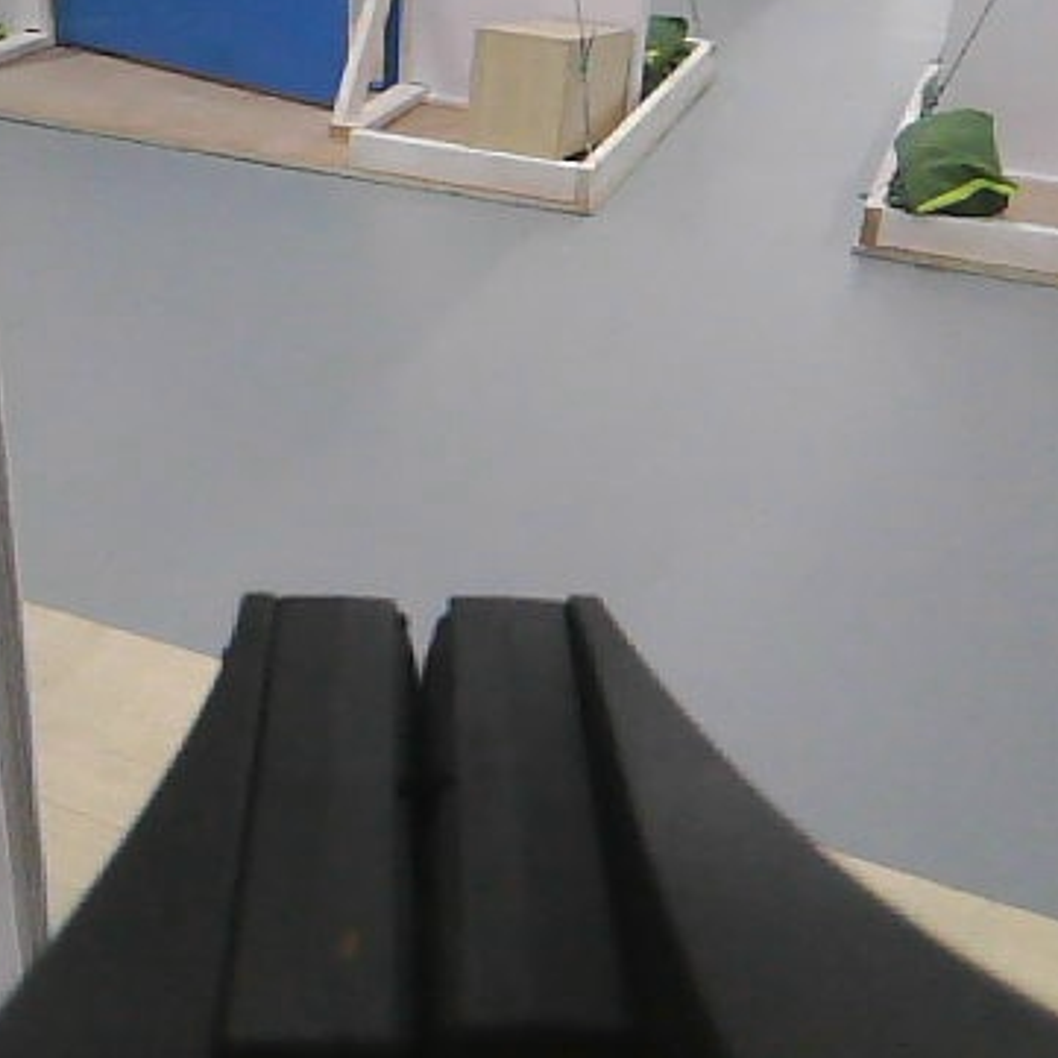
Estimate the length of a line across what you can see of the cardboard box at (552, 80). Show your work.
Physical size ~ 25.6 cm
Endpoints: (546, 157), (557, 23)
Apparent size = sqrt((557 - 546)**2 + (157 - 23)**2) = 134 px
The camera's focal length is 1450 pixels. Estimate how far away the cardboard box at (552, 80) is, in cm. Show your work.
Distance = focal length * physical size / apparent size = 1450 * 25.6 / 134 = 277.0 cm
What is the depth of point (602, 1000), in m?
0.077
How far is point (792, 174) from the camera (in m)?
2.930
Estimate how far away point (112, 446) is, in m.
1.944
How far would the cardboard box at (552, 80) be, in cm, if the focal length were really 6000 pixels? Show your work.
Distance = focal length * physical size / apparent size = 6000 * 25.6 / 134 = 1146.3 cm
